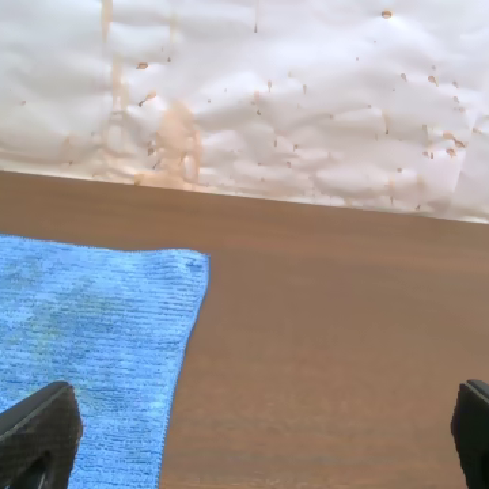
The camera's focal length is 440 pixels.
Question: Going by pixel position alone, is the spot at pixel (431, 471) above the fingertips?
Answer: no

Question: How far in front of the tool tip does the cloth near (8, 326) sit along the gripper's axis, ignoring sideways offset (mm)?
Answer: 195

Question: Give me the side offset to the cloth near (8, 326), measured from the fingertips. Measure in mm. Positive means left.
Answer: +206

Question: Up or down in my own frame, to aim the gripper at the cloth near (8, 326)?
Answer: down

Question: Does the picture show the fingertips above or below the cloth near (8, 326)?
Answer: below

